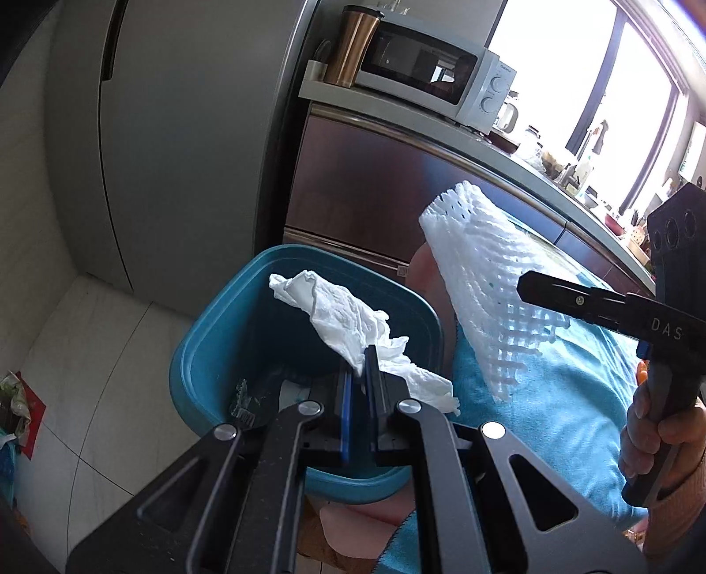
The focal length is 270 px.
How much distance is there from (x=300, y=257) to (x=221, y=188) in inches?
15.35

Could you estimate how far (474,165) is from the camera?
0.53 m

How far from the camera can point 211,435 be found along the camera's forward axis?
62 mm

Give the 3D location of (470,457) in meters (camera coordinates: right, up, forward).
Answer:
(0.034, -0.051, 0.063)

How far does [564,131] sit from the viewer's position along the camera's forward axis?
913mm

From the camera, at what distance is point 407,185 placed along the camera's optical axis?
58.0 centimetres

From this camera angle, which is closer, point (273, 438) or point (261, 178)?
point (273, 438)

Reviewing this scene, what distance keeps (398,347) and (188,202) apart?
2.054 ft

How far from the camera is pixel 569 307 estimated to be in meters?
0.12

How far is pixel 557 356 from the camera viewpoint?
18.8cm

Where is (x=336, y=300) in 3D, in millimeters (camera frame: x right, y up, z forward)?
(-10, -7, 133)

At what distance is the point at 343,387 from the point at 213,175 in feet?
1.87

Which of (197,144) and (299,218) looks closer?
(197,144)

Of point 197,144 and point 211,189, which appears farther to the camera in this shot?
point 211,189

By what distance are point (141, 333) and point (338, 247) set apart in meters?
0.79

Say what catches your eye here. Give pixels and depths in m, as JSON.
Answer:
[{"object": "tissue", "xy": [349, 318], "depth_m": 0.130}, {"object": "bin", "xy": [199, 353], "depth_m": 0.178}]

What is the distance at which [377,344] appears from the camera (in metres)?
0.13

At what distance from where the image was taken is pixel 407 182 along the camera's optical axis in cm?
57.5
